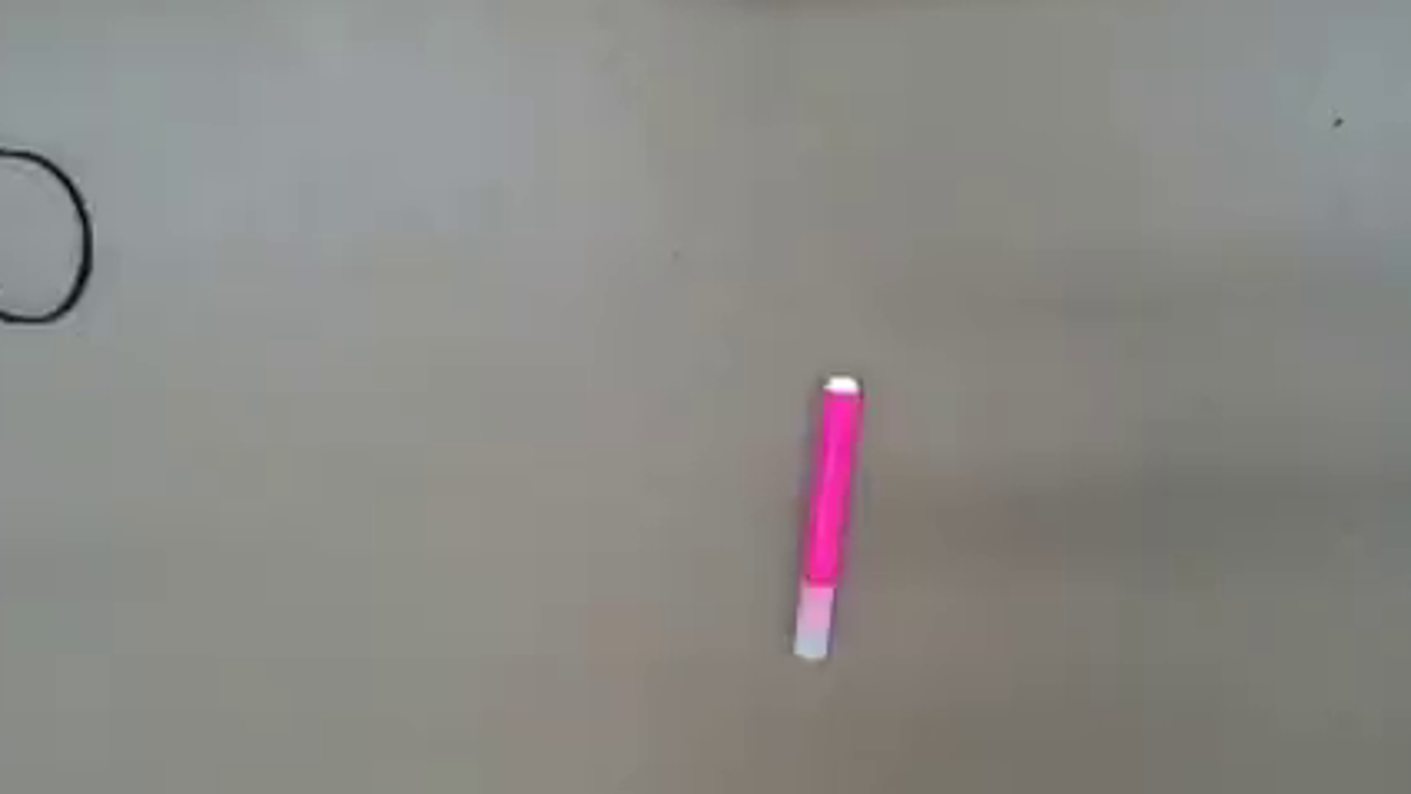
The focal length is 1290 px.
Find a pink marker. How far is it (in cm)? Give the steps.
Position in the image: (844, 393)
Opposite edges: (809, 660), (846, 376)
Size in pixels = sqrt((846 - 809)^2 + (660 - 376)^2) = 286 px
Real size: about 13.5 cm
Distance from the camera = focal length * real size / size in pixels = 1290 * 13.5 / 286 = 60.9 cm
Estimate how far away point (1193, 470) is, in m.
0.601
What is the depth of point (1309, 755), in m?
0.629
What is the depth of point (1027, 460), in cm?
60.0
